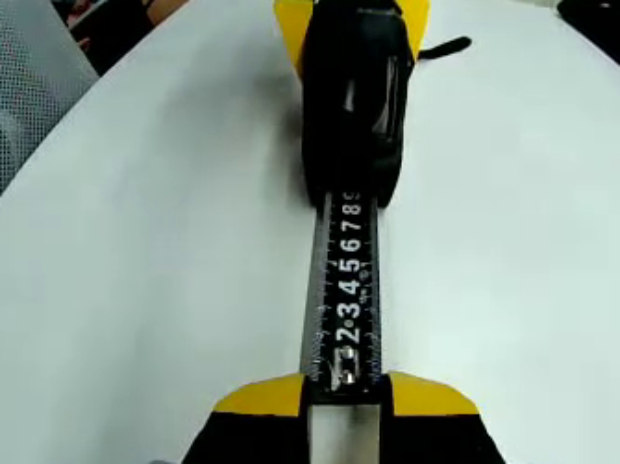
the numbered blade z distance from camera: 12.2 cm
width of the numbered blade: 2.5 cm
